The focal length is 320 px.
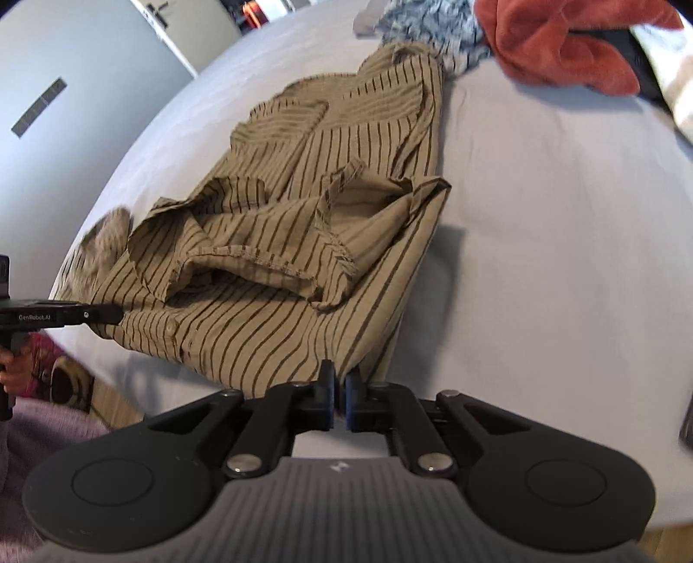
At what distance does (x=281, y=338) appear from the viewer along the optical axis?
22.3 centimetres

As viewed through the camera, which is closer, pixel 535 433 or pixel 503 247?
pixel 535 433

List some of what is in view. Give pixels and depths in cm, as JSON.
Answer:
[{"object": "rust-red garment", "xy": [563, 56], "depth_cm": 23.0}]

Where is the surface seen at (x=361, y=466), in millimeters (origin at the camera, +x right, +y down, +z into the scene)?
(4, 34, 56)

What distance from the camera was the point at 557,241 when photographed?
21.7 centimetres

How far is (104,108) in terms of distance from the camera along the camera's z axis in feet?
4.295

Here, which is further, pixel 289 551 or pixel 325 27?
pixel 325 27

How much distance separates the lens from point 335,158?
1.074 ft

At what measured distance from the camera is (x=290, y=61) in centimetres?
65.9

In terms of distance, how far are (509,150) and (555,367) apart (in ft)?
0.712

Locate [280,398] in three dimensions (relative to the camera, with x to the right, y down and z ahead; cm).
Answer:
(-1.7, 3.0, 8.6)

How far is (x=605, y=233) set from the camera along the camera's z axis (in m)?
0.200

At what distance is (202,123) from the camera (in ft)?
2.164

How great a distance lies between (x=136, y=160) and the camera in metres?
0.790

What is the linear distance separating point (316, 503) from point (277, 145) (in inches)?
16.63

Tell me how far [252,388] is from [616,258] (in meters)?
0.288

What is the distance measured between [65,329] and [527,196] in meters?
0.830

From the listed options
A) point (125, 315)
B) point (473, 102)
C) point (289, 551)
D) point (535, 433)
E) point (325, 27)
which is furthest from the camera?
point (325, 27)
